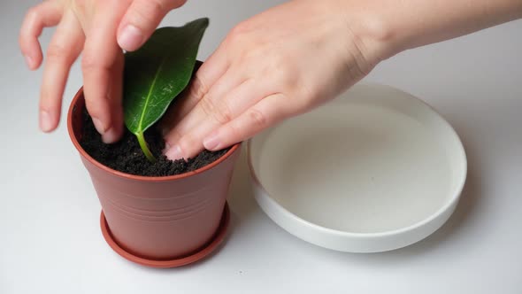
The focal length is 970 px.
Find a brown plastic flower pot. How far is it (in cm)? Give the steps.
Pixel: (159, 205)
Endpoints: (69, 135), (221, 237)
Size in pixels = √((221 − 69)² + (237 − 135)²) = 183 px
True size ≈ 12.9 cm
Distance = focal length × true size / size in pixels = 970 × 12.9 / 183 = 68.4 cm
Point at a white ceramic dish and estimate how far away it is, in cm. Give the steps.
Pixel: (359, 171)
Endpoints: (251, 178), (465, 164)
Size in pixels = √((465 − 251)² + (178 − 164)²) = 214 px
True size ≈ 17.3 cm
Distance = focal length × true size / size in pixels = 970 × 17.3 / 214 = 78.4 cm
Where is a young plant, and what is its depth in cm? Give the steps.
Pixel: (158, 76)
Endpoints: (130, 131), (195, 19)
Size in pixels = √((195 − 130)² + (131 − 19)²) = 129 px
True size ≈ 9.3 cm
Distance = focal length × true size / size in pixels = 970 × 9.3 / 129 = 69.9 cm
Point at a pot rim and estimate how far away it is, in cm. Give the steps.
Pixel: (129, 174)
Endpoints: (69, 135), (212, 167)
Size in pixels = √((212 − 69)² + (167 − 135)²) = 147 px
True size ≈ 10.3 cm
Distance = focal length × true size / size in pixels = 970 × 10.3 / 147 = 68.0 cm
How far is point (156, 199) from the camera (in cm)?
65.6
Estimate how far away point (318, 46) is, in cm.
68.8
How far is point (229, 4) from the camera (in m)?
0.958
